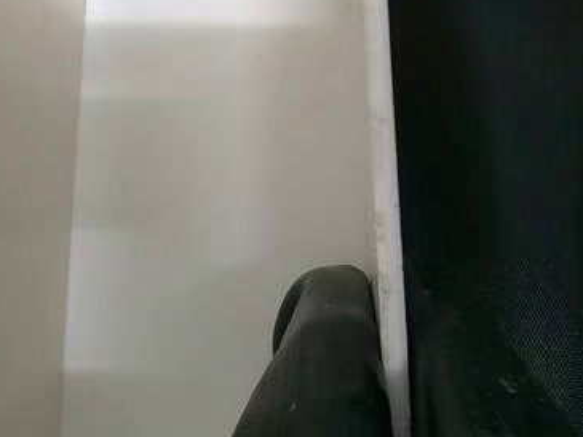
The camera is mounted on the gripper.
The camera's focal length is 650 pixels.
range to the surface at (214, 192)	0.148 m.
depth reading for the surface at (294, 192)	0.144 m.
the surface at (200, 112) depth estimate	0.156 m.
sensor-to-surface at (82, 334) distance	0.141 m.
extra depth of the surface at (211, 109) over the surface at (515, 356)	0.087 m.
